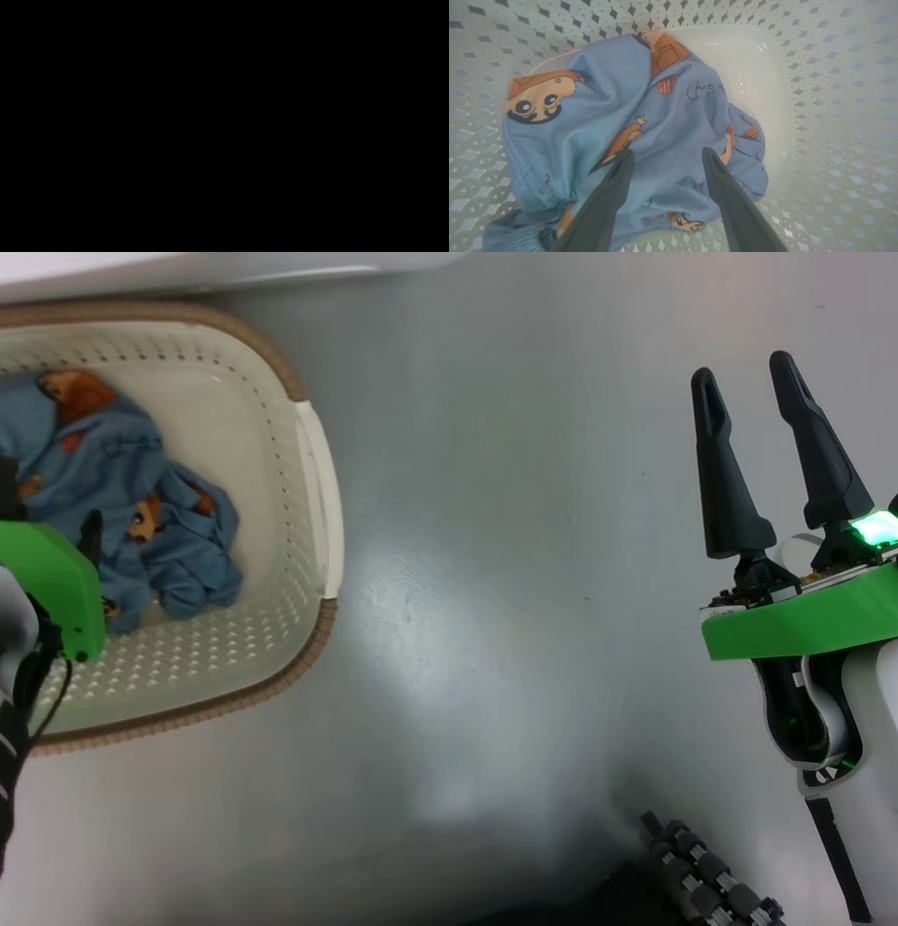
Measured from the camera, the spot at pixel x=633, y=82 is 12.8cm away.
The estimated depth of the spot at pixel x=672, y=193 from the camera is 12.2cm.
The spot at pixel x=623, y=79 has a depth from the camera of 12.7cm.
